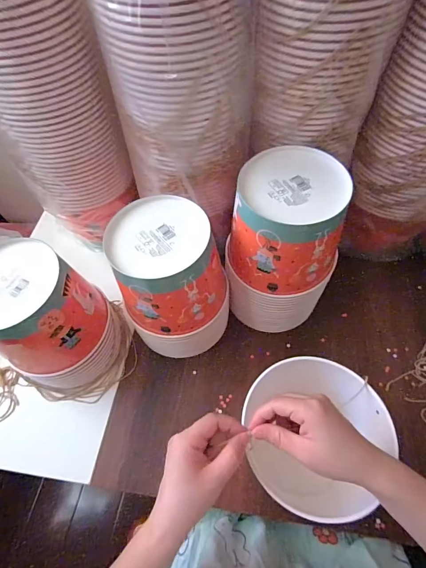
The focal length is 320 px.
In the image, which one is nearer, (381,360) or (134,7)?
(134,7)

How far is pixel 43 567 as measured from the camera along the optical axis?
0.557 m

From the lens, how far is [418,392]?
0.491 m

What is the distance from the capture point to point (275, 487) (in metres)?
0.433

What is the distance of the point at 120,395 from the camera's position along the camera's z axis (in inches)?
20.05

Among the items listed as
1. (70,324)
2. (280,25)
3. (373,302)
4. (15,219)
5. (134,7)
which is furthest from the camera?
(15,219)

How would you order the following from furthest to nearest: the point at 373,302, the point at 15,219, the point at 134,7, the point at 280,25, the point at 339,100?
the point at 15,219 > the point at 373,302 > the point at 339,100 > the point at 280,25 > the point at 134,7

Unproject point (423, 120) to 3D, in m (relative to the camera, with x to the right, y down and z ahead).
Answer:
(0.244, -0.190, 0.370)

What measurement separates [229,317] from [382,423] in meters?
0.280

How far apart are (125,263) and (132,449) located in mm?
286

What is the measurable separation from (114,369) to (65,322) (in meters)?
0.158

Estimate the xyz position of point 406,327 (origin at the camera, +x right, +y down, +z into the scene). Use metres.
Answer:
(0.332, 0.075, 0.546)

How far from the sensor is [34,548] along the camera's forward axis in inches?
21.86

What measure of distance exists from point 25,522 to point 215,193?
0.656 metres

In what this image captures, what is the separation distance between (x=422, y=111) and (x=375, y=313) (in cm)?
32.4

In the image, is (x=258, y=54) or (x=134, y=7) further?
(x=258, y=54)

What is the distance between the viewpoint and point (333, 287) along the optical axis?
586mm

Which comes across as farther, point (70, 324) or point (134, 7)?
point (70, 324)

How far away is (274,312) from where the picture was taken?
1.633 feet

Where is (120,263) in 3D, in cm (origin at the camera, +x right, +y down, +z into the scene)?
(-10.9, -2.4, 37.6)

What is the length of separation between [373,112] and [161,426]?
0.529m

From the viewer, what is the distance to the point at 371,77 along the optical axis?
352 mm

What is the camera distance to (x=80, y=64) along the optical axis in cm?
39.8
